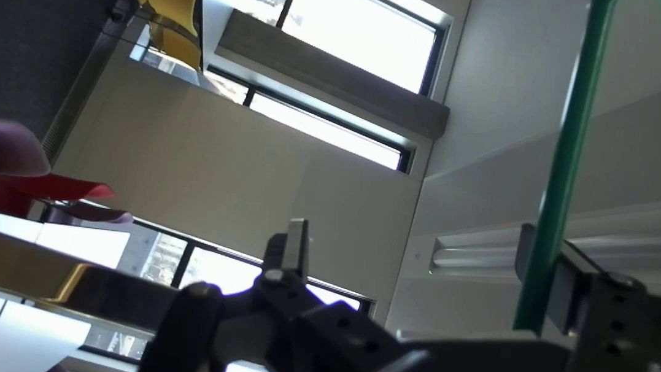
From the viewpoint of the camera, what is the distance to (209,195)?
3.368 metres

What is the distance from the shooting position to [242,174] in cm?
345.4

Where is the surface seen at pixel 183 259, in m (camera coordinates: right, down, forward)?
(-1.212, 0.609, 3.451)

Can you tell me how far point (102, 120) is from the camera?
128.51 inches

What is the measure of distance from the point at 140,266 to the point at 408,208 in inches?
90.59

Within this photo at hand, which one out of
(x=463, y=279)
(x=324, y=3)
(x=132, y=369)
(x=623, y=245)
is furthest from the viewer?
(x=324, y=3)

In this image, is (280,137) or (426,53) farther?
(426,53)

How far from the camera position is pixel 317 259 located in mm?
3480

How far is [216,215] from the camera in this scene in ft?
11.015

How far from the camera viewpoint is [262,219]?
135.19 inches

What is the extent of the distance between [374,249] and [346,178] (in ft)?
2.159

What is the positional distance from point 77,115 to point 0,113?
3.152 ft

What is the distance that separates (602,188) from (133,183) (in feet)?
10.025

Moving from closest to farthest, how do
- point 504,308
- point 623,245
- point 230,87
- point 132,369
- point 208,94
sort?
point 623,245 < point 504,308 < point 132,369 < point 208,94 < point 230,87

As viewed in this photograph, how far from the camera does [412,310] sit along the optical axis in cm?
226.7

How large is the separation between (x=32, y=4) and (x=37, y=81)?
0.483 meters

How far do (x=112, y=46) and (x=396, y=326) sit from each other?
9.747ft

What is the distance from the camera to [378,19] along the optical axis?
447.1 centimetres

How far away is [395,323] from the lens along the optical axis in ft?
7.820

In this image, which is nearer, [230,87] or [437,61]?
[230,87]

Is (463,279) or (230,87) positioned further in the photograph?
(230,87)

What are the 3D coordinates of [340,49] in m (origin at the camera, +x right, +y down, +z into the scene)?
(0.100, -1.395, 4.288)

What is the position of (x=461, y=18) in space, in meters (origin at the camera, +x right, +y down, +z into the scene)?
(1.365, -1.755, 4.395)
